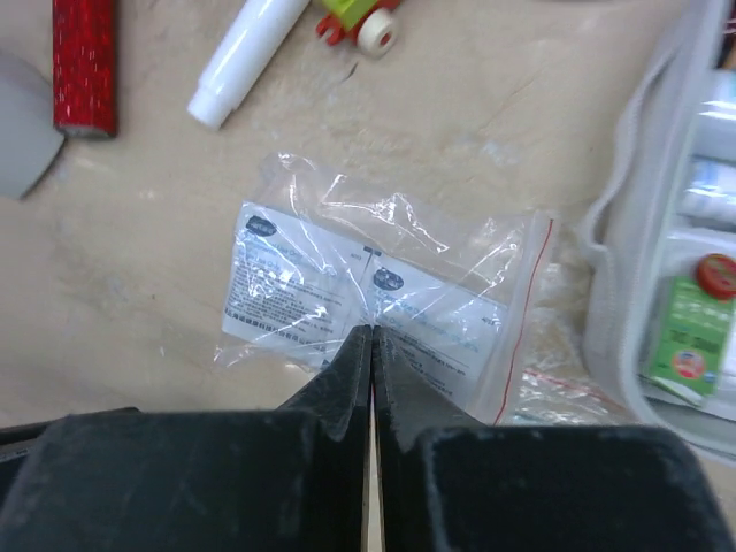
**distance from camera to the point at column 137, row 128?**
35.1 cm.

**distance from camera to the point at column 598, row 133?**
28.6 cm.

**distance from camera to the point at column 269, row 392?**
32.6 cm.

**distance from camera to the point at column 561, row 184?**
29.0 cm.

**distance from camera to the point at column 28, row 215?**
36.9 cm.

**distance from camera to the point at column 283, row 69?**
32.9 cm.

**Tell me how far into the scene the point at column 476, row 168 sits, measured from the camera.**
30.1 cm.

